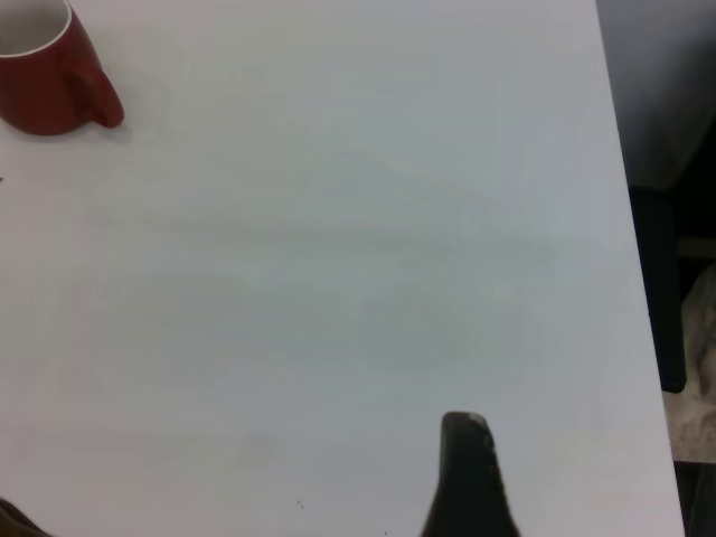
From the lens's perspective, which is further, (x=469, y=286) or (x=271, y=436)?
(x=469, y=286)

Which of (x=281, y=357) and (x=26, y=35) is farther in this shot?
(x=26, y=35)

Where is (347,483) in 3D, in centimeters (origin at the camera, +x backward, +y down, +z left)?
(-44.2, 13.6, 0.3)

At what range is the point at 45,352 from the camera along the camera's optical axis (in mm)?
474

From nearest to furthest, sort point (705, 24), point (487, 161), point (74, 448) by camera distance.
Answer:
point (74, 448) → point (487, 161) → point (705, 24)

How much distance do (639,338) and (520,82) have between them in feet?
0.832

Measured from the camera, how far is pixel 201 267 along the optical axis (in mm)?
511

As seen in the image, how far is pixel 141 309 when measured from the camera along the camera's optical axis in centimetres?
49.3

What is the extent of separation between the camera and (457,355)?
487 mm

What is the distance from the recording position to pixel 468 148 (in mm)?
576

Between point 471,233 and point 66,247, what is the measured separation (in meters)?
0.309

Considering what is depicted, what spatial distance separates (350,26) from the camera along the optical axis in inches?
25.08

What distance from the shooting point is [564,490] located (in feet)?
1.464

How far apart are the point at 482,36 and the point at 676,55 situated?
318mm

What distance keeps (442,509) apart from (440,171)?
0.488 m

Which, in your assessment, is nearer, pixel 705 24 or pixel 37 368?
pixel 37 368

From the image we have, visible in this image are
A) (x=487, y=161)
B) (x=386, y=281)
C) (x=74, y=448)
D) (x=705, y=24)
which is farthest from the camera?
(x=705, y=24)

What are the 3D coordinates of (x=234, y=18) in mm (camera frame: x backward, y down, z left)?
(-634, -237, 109)

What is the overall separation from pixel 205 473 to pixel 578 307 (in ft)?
0.957

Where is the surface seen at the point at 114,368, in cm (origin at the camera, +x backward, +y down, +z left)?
(-47.1, 6.5, 16.3)

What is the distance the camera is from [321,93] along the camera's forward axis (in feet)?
1.957

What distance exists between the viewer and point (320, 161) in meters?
0.562

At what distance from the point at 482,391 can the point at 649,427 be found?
11.4cm
